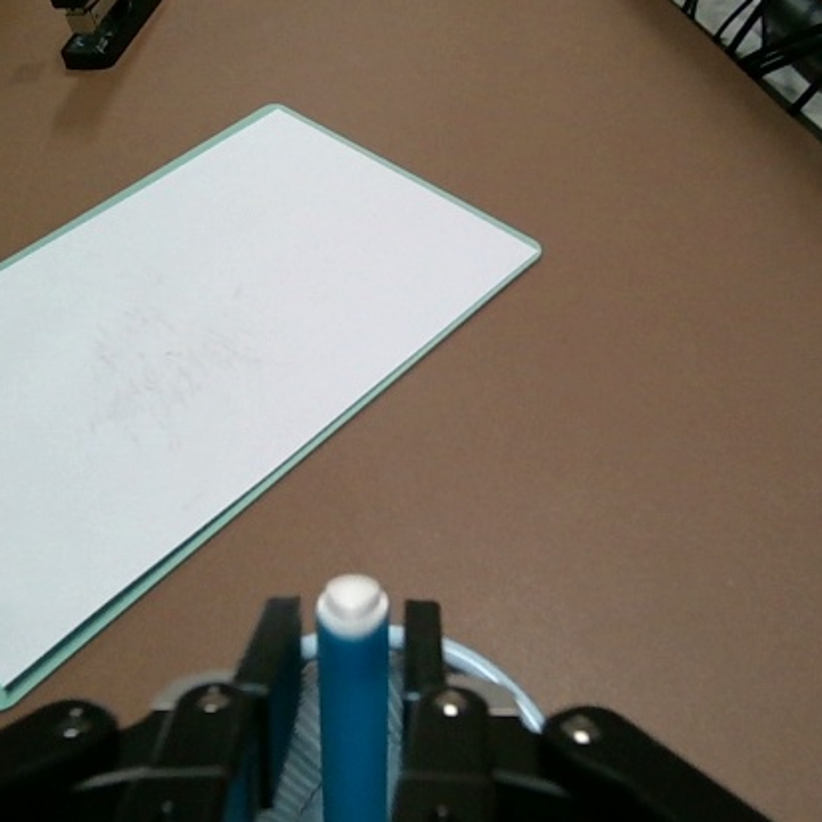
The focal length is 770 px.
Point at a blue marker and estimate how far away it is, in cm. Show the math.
Pixel: (351, 604)
Edge pixels: (321, 709), (387, 707)
Size in the image = sqrt((387 - 321)^2 + (709 - 707)^2) = 66 px
True size ≈ 1.4 cm
Distance from the camera = focal length * true size / size in the image = 770 * 1.4 / 66 = 16.3 cm
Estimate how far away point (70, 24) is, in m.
0.54
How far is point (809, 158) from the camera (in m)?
0.42
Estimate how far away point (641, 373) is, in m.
0.34
